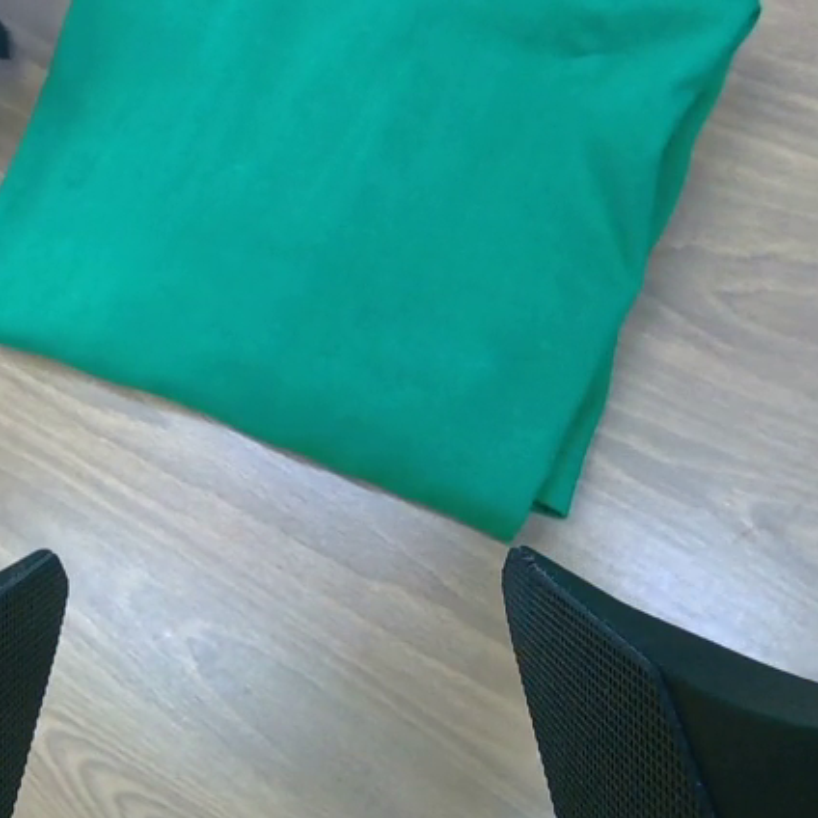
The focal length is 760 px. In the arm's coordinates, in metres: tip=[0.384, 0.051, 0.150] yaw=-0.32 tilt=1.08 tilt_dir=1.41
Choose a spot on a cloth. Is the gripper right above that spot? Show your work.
Cloth: at (346, 226)
Where the gripper would land: (402, 586)
Error right in the image ≈ -0.015 m
Error up in the image ≈ 0.139 m
Image right, in the arm's axes = (cos(yaw), sin(yaw)) = (cos(-0.32), sin(-0.32)) = (0.949, -0.315)
Image up, in the arm's axes = (-sin(yaw), cos(yaw)) = (0.315, 0.949)
Move = error right * image right + error up * image up = -0.015 * (0.949, -0.315) + 0.139 * (0.315, 0.949) = (0.030, 0.137) m
Target = tip + move = (0.384, 0.051) + (0.030, 0.137) = (0.414, 0.188) m
Length of the move = sqrt(0.030^2 + 0.137^2) = 0.140 m
Lined up (within 0.02 m)? 0.140 >= 0.02, so no
